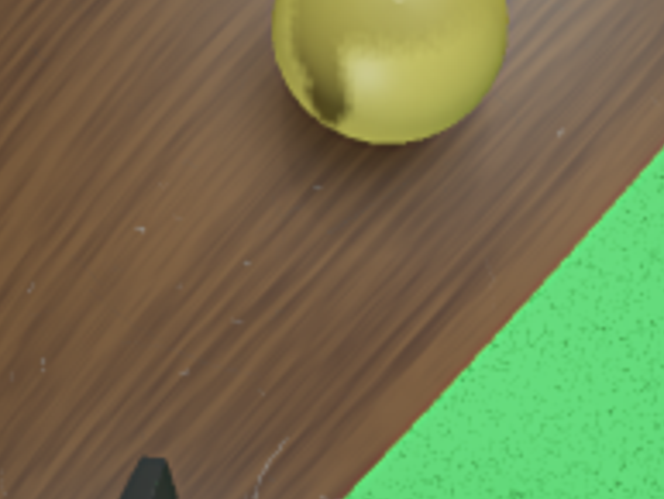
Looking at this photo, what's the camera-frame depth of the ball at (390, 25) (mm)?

about 150mm

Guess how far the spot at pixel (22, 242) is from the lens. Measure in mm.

about 211mm

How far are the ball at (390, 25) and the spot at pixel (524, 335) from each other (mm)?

about 104mm

